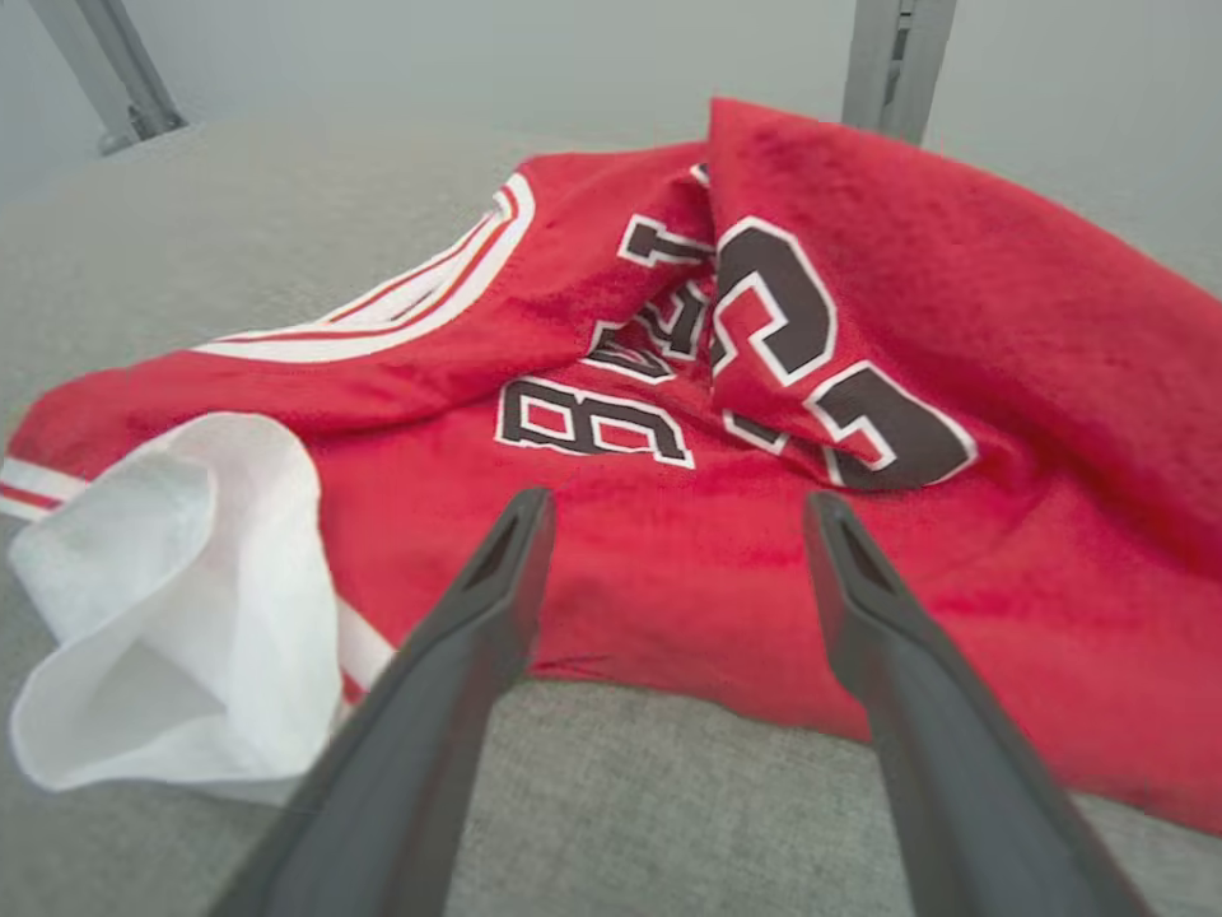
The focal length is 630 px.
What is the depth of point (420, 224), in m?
0.30
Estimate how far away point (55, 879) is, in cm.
13.4
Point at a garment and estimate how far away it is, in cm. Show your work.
Position in the image: (985, 419)
Edges: (729, 706), (863, 133)
Size in pixels = √((863 − 729)² + (706 − 133)²) = 588 px
Real size ≈ 14.7 cm
Distance from the camera = focal length × real size / size in pixels = 630 × 14.7 / 588 = 15.8 cm
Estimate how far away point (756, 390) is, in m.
0.17
